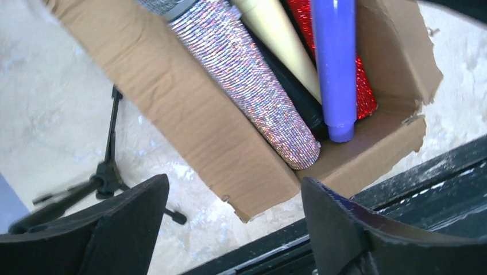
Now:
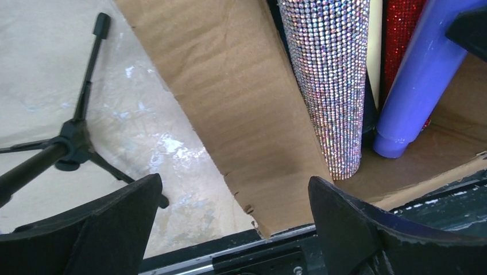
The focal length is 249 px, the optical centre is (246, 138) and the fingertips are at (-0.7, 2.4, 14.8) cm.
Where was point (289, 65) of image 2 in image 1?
[218, 85]
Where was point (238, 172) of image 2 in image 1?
[208, 169]
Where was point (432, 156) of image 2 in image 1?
[373, 133]
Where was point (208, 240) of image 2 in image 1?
[228, 252]
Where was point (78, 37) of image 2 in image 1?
[104, 102]
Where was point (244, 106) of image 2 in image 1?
[197, 119]
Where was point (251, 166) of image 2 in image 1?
[215, 162]
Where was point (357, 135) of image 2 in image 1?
[302, 128]
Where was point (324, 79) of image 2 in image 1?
[243, 88]
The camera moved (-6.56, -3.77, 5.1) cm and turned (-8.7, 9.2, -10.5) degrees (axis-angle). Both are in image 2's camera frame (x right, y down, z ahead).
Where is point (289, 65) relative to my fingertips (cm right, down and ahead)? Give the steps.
In image 1: (218, 85)
Lens distortion: small
Without the rotation = (218, 85) rotated by (8.7, -9.2, 10.5) degrees = (189, 33)
Disparity in x = 189 - 289 = -100 px
Pixels from centre = 189 - 246 = -57 px
Depth = (focal length × move right - pixels from centre × move ahead) / disparity = (249 × (-6.56) - (-57) × 5.1) / (-100) = (-1633.44 - (-290.7)) / (-100) = -1342.74 / (-100) = 13.4 cm
Right of the camera = (x - centre x) × depth / focal length = (289 - 246) × 13.4 / 249 = 2.3 cm
Down from the camera = (y - centre y) × depth / focal length = (65 - 138) × 13.4 / 249 = -3.9 cm
Offset = (right, down, depth) - fingertips = (2.3, -3.9, 13.4) - (-0.7, 2.4, 14.8) = (3.0, -6.3, -1.4) cm
Between the fingers? no
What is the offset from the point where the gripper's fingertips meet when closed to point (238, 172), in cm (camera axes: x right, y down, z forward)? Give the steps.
In image 1: (208, 169)
Lens distortion: small
Without the rotation = (208, 169) rotated by (8.7, -9.2, 10.5) degrees = (164, 120)
Disparity in x = 164 - 238 = -74 px
Pixels from centre = 164 - 246 = -82 px
Depth = (focal length × move right - pixels from centre × move ahead) / disparity = (249 × (-6.56) - (-82) × 5.1) / (-74) = (-1633.44 - (-418.2)) / (-74) = -1215.24 / (-74) = 16.4 cm
Right of the camera = (x - centre x) × depth / focal length = (238 - 246) × 16.4 / 249 = -0.5 cm
Down from the camera = (y - centre y) × depth / focal length = (172 - 138) × 16.4 / 249 = 2.2 cm
Offset = (right, down, depth) - fingertips = (-0.5, 2.2, 16.4) - (-0.7, 2.4, 14.8) = (0.2, -0.2, 1.6) cm
Between the fingers? maybe
